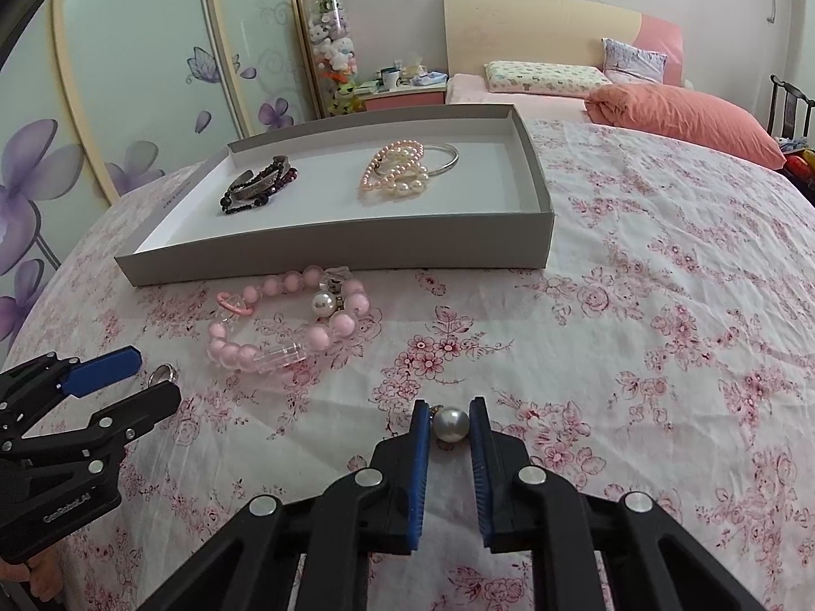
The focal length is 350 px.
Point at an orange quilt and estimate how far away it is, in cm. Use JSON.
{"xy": [682, 111], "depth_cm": 76.2}
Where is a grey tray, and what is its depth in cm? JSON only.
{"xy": [337, 250], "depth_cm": 17.1}
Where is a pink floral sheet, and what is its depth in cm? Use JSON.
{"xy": [647, 294], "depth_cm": 16.3}
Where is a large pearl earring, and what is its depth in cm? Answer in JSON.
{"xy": [449, 424], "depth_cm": 12.2}
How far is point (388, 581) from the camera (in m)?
0.09
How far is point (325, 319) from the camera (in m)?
0.17
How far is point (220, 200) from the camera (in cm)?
25.0
